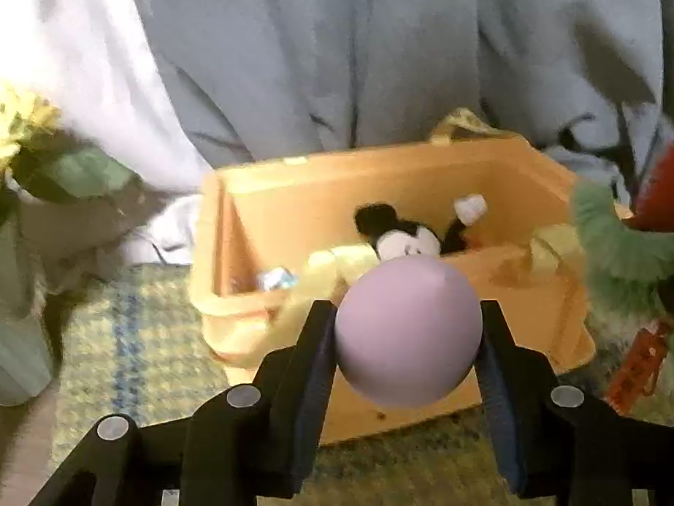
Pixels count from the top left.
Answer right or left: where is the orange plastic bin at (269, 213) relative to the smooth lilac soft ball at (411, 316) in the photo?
left

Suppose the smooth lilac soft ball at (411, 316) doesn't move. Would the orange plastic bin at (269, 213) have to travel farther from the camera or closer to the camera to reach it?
closer

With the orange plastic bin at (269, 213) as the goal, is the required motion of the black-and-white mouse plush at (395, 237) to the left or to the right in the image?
left

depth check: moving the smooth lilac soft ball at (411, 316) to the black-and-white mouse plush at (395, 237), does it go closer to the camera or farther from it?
farther

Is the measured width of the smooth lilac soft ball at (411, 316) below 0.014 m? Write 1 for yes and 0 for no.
0

